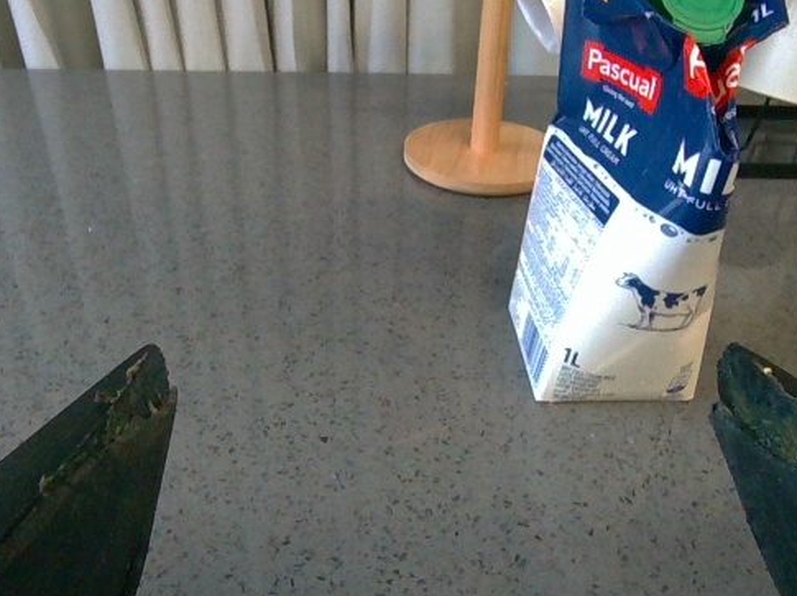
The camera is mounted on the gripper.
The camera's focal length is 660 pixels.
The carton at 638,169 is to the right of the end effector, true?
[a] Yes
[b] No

[a]

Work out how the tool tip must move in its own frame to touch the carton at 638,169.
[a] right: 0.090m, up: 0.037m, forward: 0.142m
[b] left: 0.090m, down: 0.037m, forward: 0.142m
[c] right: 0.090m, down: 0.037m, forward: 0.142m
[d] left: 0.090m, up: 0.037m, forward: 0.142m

[c]

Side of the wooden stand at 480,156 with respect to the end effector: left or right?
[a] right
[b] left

[a]

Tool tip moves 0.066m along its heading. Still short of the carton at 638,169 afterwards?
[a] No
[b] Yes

[b]

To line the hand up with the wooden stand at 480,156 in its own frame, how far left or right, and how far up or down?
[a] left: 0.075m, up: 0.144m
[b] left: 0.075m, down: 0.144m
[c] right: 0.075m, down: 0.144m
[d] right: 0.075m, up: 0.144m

[c]

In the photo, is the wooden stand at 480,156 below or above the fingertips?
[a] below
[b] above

[b]

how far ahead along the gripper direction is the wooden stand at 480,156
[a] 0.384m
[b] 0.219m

[a]

